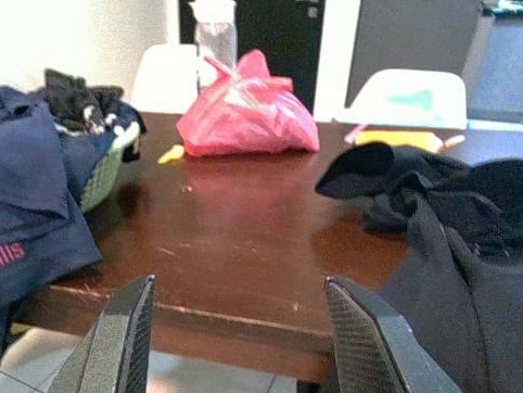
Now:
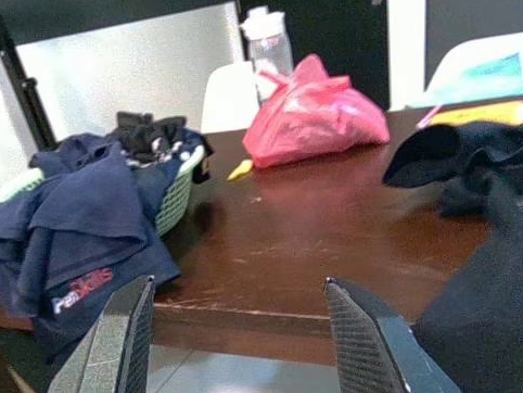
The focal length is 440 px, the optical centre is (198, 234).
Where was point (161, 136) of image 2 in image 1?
[94, 104]
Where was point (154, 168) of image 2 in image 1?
[84, 139]
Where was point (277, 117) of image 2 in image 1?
[216, 107]
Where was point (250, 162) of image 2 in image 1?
[181, 148]
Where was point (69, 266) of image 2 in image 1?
out of view
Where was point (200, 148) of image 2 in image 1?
[135, 124]
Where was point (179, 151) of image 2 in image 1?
[113, 124]
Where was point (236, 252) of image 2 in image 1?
[162, 241]
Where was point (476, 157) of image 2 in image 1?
[406, 179]
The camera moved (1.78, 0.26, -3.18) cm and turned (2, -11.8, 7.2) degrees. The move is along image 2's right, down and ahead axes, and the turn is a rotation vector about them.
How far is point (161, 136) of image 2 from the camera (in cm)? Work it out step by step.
Match in image 1: (94, 104)
Lens distortion: small
Corrected for the turn = (94, 104) rotated by (-2, 11.8, -7.2) degrees = (173, 132)
Disparity in x = 173 - 161 = 12 px
Pixels from centre = 173 - 198 = -25 px
Depth = (focal length * move right - pixels from centre * move ahead) / disparity = (440 * 1.78 - (-25) * (-3.18)) / 12 = (783.2 - 79.5) / 12 = 703.7 / 12 = 58.6 cm
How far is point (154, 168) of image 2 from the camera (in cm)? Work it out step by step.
Match in image 1: (84, 139)
Lens distortion: small
Corrected for the turn = (84, 139) rotated by (-2, 11.8, -7.2) degrees = (168, 167)
Disparity in x = 168 - 154 = 14 px
Pixels from centre = 168 - 198 = -30 px
Depth = (focal length * move right - pixels from centre * move ahead) / disparity = (440 * 1.78 - (-30) * (-3.18)) / 14 = (783.2 - 95.4) / 14 = 687.8 / 14 = 49.1 cm
